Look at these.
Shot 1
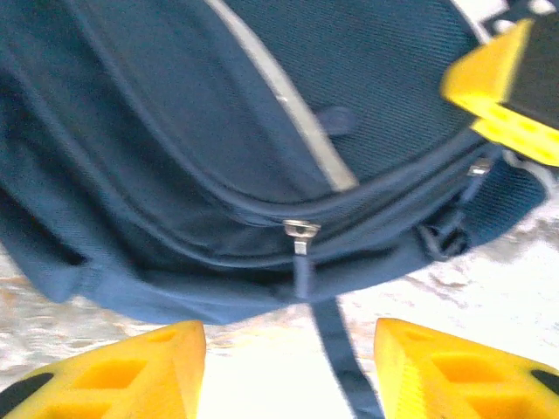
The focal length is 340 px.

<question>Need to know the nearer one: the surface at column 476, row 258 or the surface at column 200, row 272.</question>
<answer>The surface at column 200, row 272</answer>
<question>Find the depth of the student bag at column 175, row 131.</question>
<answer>5.3 in</answer>
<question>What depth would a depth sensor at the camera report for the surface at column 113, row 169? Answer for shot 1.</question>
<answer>5.5 in</answer>
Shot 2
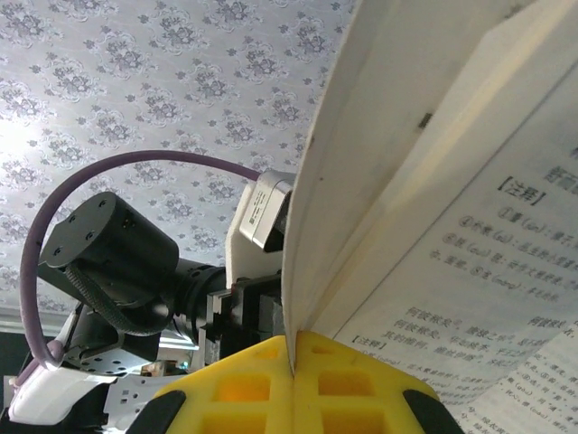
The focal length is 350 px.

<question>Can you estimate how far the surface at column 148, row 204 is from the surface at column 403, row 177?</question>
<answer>24.5 in</answer>
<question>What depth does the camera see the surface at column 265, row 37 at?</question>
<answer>21.2 in</answer>
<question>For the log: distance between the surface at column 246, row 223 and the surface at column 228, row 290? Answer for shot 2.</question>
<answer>1.6 in</answer>
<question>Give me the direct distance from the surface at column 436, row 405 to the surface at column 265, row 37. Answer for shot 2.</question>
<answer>22.6 in</answer>
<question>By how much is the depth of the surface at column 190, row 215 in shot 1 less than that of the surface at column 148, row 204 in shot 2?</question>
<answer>19.5 in</answer>
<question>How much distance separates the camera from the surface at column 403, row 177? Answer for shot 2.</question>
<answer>3.5 in</answer>
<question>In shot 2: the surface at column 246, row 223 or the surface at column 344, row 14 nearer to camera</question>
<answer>The surface at column 246, row 223</answer>
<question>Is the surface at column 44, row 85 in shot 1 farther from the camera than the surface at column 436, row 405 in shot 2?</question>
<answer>Yep</answer>
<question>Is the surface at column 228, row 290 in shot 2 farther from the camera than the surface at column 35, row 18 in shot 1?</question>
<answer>Yep</answer>
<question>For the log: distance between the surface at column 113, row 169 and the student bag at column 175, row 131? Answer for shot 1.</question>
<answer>1.2 in</answer>
